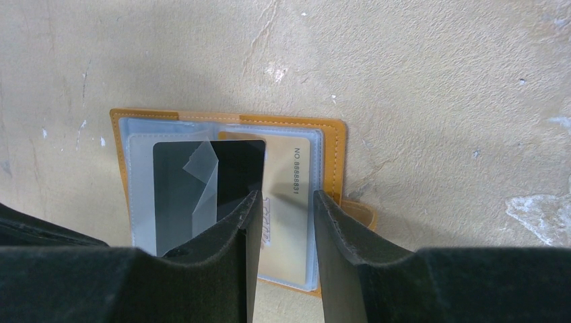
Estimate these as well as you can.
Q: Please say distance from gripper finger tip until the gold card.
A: 19 millimetres
